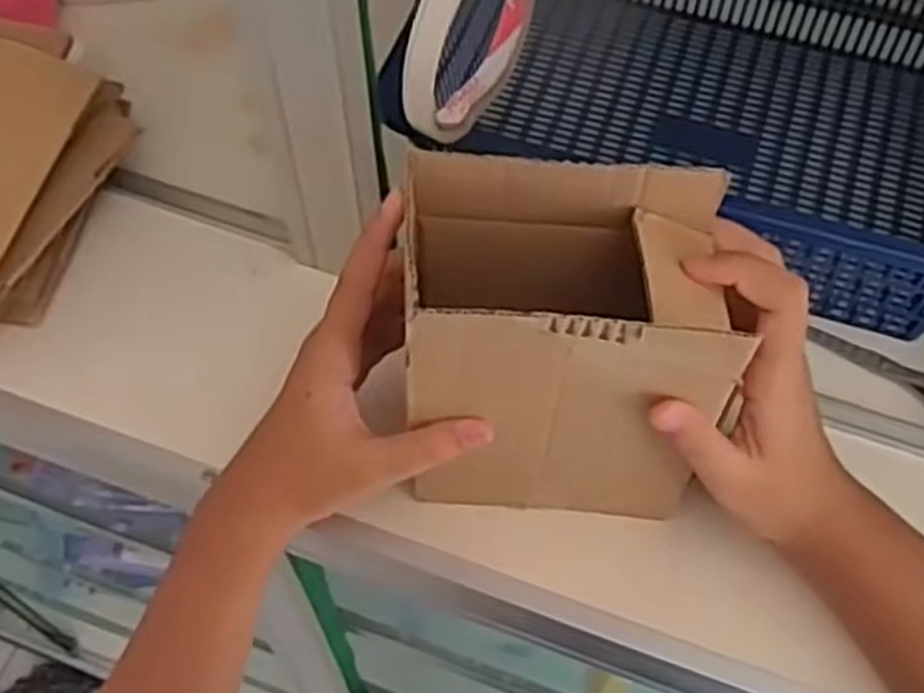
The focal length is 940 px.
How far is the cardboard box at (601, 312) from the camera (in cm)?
41.5
